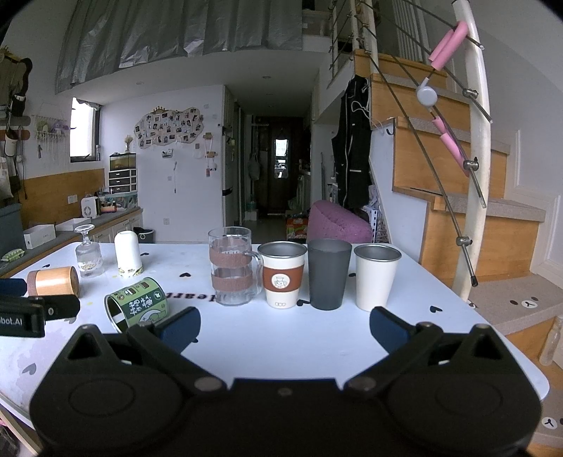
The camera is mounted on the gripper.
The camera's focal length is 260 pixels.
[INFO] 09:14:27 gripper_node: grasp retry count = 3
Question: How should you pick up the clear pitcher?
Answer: Grip it gently and keep it upright.

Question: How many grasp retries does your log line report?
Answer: 3 retries

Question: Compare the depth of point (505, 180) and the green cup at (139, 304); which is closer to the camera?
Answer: The green cup at (139, 304)

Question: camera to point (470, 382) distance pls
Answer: 5 cm

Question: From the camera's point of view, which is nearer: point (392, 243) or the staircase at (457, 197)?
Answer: The staircase at (457, 197)

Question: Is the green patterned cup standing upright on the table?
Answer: No, it's on its side.

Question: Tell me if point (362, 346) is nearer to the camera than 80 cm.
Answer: Yes

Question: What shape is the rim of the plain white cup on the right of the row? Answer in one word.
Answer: Round

